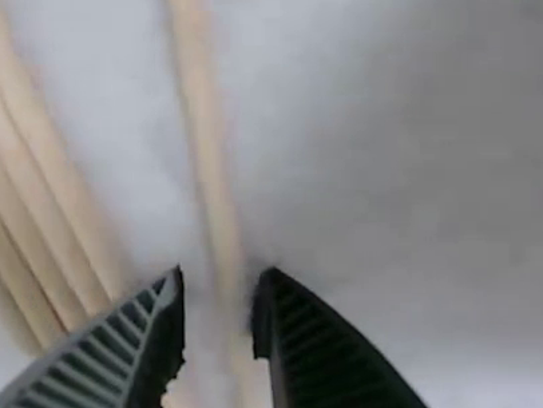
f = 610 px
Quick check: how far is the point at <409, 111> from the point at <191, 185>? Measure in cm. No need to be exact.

4cm

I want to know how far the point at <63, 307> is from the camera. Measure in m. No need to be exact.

0.13m

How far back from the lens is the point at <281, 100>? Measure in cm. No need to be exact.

11cm

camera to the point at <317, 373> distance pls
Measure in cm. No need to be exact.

10cm

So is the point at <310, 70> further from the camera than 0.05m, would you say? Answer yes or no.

yes

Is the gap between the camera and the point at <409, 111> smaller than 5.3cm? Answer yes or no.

no

